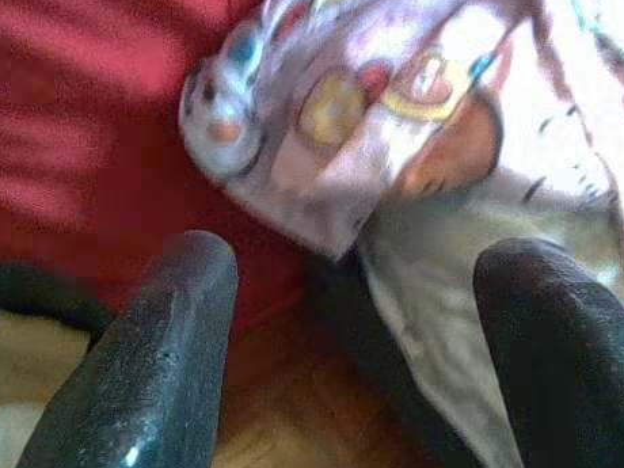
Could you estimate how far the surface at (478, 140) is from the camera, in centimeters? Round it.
38 centimeters
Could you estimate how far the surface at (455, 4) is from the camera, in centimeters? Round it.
45 centimeters
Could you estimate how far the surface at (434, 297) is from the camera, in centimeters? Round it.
47 centimeters
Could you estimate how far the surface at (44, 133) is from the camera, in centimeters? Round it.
42 centimeters
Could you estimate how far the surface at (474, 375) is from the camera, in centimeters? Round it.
48 centimeters
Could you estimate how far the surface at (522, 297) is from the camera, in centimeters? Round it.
8 centimeters
